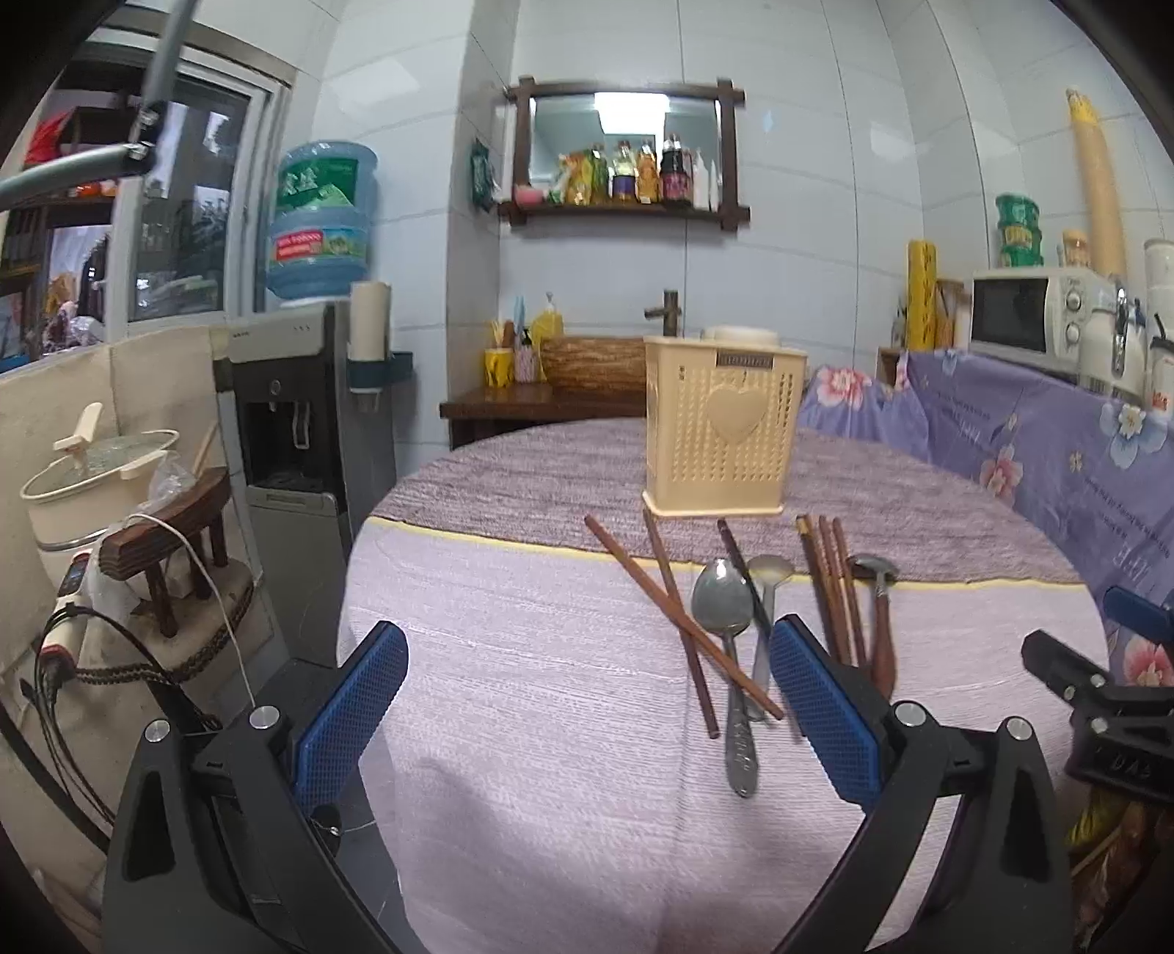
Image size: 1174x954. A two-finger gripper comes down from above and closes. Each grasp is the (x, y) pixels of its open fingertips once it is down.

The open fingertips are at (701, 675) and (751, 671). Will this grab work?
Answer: Yes

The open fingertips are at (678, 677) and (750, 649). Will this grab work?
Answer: Yes

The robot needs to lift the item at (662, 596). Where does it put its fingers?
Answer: [[674, 666], [737, 638]]

